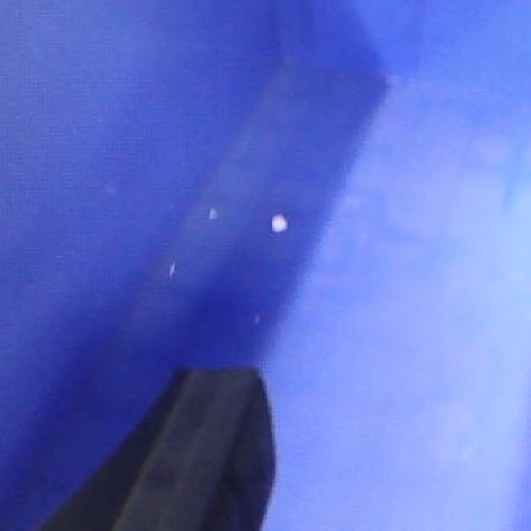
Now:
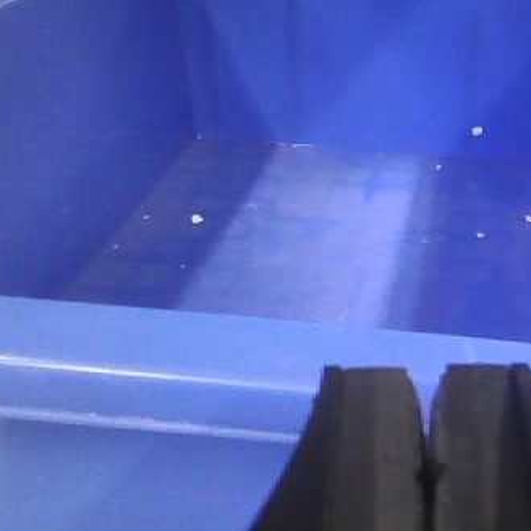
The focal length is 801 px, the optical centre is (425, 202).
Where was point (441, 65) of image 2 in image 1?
out of view
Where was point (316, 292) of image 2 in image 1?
[434, 391]
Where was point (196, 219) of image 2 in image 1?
[278, 225]
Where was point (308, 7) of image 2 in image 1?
out of view
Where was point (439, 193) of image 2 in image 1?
out of view
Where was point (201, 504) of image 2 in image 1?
out of view
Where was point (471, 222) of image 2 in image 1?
out of view
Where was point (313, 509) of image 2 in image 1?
on the gripper
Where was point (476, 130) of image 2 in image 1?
out of view
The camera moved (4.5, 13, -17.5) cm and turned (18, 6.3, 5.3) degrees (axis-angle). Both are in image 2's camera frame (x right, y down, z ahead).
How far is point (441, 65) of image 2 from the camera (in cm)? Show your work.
Match in image 1: out of view, so can't triangulate
Estimated depth ≈ 60.8 cm
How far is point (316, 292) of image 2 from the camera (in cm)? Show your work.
Match in image 1: (434, 391)
Lens distortion: small
Without the rotation = (434, 391) rotated by (-18, -6.3, -5.3) degrees = (373, 692)
Disparity in y = 692 - 292 = 400 px
Pixels from centre = 692 - 202 = 490 px
Depth = (focal length × move down - pixels from centre × move ahead) / disparity = (801 × 13 - 490 × (-17.5)) / 400 = (10413 - (-8575)) / 400 = 18988 / 400 = 47.5 cm
